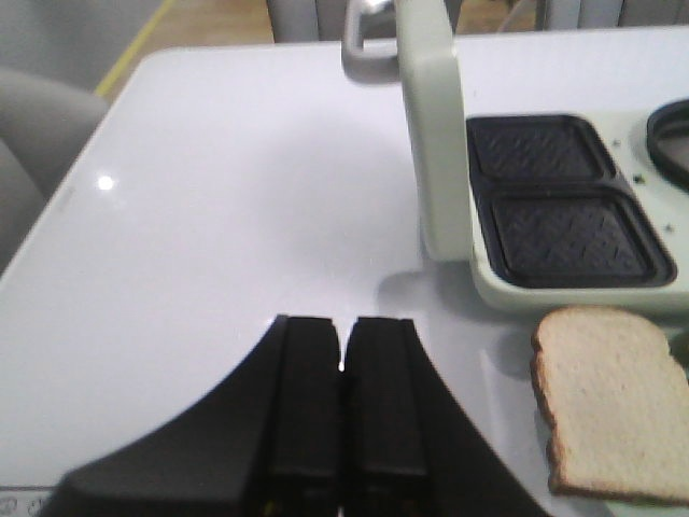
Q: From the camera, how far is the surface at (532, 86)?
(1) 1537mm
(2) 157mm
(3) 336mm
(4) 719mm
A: 4
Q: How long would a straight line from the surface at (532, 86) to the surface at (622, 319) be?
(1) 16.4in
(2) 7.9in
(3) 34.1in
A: 1
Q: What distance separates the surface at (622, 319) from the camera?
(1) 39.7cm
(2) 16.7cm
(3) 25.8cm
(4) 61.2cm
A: 1
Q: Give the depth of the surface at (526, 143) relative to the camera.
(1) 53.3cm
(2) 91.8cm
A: 1
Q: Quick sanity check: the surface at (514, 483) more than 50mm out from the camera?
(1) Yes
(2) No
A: 1
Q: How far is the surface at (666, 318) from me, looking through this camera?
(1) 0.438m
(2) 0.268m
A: 1
